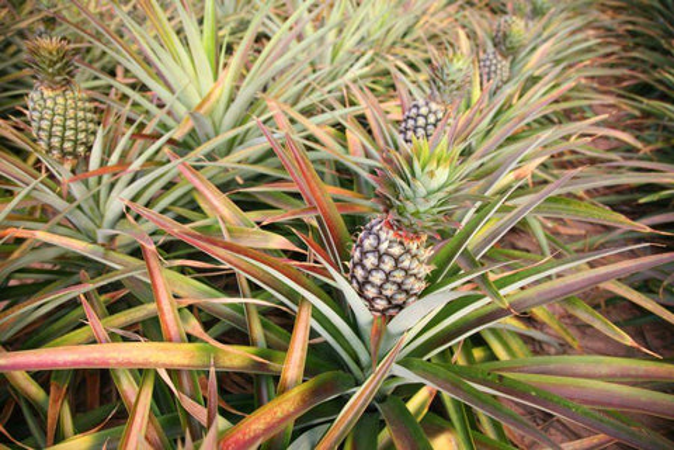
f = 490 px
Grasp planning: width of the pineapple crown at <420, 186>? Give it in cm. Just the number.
14.4
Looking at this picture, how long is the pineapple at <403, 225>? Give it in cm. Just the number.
26.6
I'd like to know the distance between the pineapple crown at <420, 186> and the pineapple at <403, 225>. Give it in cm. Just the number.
6.3
